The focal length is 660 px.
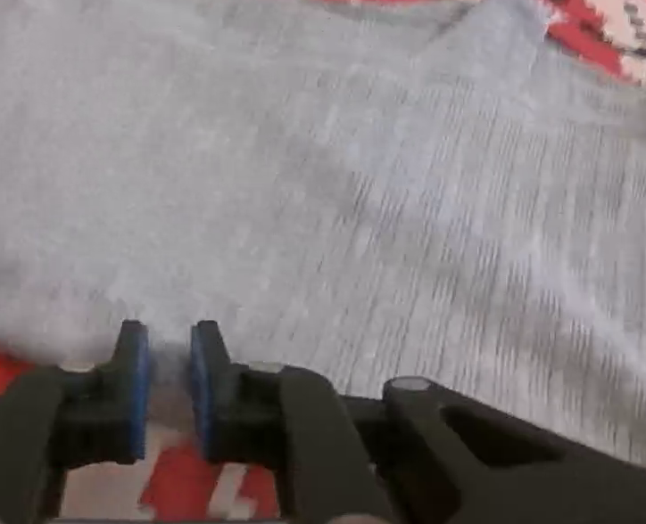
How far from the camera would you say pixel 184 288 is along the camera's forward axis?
0.623 feet

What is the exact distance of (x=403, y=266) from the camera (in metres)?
0.207

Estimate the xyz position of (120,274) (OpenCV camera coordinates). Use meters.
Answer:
(-0.059, 0.004, 0.189)

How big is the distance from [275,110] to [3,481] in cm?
20.0

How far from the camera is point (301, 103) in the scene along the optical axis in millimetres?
245

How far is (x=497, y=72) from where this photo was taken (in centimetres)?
27.8

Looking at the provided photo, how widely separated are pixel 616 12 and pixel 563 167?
187mm

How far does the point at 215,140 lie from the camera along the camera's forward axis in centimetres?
23.2

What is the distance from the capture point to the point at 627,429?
176 mm

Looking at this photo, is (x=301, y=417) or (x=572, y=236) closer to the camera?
(x=301, y=417)

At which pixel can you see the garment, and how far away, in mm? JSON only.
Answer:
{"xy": [282, 171], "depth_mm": 226}

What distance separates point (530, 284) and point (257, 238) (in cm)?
9.0

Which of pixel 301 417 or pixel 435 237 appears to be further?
pixel 435 237

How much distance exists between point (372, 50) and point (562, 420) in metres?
0.171

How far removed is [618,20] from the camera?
1.176 ft

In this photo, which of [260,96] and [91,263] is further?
[260,96]

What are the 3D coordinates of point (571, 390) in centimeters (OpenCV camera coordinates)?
(7.5, 3.9, 18.6)

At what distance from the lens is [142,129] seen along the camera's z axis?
0.751 feet
